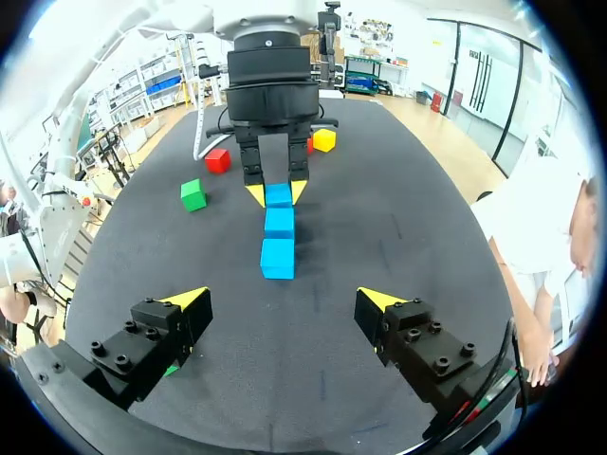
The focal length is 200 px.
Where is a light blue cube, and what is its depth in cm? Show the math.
Pixel: (279, 217)
Endpoints: (266, 222), (294, 222)
Span in the image = 294 - 266 = 28 px
True span ~ 2.9 cm
Distance from the camera = focal length * true span / span in the image = 200 * 2.9 / 28 = 20.7 cm
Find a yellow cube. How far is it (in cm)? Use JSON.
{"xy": [325, 137], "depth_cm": 32.6}
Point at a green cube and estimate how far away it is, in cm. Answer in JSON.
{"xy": [193, 190], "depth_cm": 24.9}
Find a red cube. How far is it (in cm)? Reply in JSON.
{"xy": [218, 160], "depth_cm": 29.7}
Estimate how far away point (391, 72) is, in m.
3.014
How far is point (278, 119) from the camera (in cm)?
11.3
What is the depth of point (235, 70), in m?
0.111
